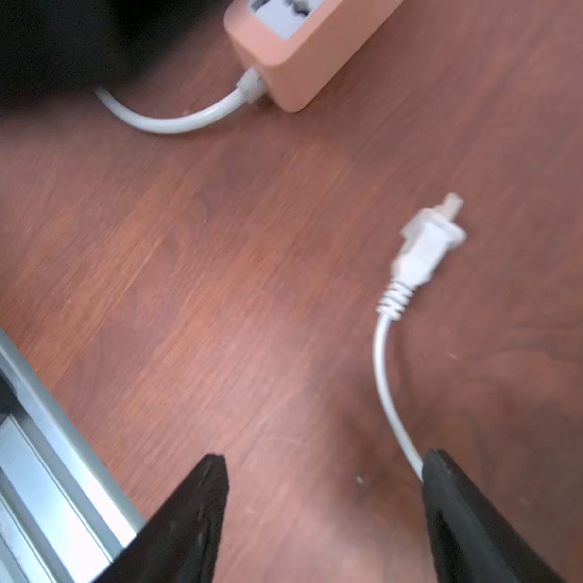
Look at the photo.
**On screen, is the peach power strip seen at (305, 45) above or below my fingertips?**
above

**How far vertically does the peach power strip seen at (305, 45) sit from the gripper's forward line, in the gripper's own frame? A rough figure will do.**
up: 11 centimetres

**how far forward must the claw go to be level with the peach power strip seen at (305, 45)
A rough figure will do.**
12 centimetres

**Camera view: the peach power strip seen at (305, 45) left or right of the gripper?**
left

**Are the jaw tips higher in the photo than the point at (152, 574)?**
yes

